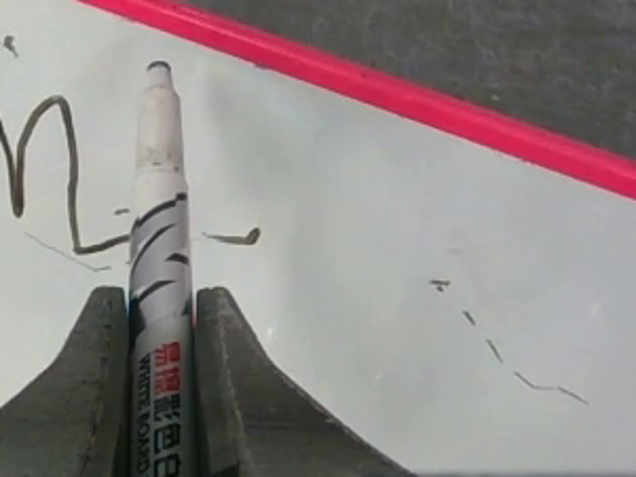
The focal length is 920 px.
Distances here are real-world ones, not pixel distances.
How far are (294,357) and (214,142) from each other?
0.187 feet

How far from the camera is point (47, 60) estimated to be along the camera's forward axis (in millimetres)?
199

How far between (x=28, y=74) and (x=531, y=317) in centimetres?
12.3

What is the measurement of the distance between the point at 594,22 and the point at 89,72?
30.0 centimetres

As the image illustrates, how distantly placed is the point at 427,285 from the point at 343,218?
0.077 ft

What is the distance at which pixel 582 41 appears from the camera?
0.43 meters

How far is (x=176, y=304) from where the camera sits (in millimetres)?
125

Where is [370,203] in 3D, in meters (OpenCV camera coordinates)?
(0.010, -0.008, 0.198)

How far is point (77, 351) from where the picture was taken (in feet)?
0.35

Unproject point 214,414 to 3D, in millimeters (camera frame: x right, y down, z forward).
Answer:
(-11, 18, 92)

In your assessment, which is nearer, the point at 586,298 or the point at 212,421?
the point at 212,421

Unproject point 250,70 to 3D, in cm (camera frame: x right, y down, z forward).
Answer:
(-1.5, -3.5, 18.9)

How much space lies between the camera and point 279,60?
18.7 centimetres

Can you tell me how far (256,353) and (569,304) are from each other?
0.343 ft

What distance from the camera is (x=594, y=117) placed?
0.43 m

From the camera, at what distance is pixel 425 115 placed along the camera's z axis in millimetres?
185

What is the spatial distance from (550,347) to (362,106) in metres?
0.07

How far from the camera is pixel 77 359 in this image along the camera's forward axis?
0.10 meters

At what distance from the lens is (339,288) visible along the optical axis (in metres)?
0.21
